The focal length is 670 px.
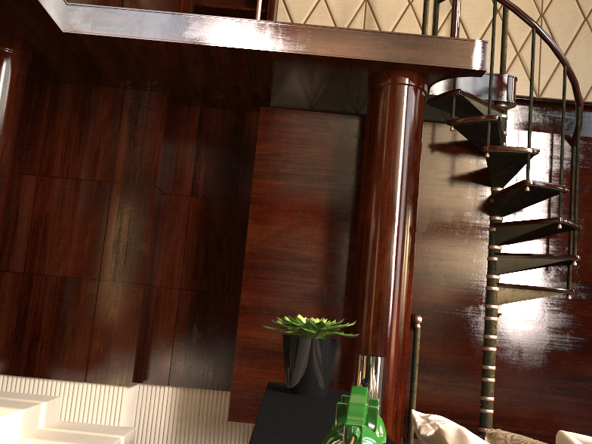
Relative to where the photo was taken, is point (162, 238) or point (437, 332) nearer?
point (437, 332)

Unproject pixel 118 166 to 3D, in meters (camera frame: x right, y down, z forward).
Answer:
(-1.10, -0.35, 4.16)

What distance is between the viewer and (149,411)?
4211 millimetres

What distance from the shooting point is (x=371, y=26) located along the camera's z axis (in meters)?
4.59

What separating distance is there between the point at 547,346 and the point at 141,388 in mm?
2449

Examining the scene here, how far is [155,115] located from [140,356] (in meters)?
1.51

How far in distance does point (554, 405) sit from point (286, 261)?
5.47 feet

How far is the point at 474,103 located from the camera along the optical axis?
3717 millimetres

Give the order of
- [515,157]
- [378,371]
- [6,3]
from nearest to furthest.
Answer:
[378,371]
[6,3]
[515,157]

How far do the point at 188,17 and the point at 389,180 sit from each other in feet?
4.38

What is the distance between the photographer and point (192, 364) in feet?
13.9

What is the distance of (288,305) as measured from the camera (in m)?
3.74

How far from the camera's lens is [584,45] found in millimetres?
4578

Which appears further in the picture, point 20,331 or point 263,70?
point 20,331

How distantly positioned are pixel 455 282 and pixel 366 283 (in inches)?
25.5

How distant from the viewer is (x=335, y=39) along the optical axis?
3.46m

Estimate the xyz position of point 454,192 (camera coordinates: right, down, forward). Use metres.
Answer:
(0.91, -0.17, 3.84)

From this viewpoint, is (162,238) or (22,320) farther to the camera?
(162,238)

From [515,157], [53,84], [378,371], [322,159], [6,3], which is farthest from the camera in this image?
[53,84]

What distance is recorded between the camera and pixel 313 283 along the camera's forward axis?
3.76m

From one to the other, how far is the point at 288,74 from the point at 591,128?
224 cm

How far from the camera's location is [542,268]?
12.4 ft

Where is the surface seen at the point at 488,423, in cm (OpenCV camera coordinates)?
(105, 109, 364)
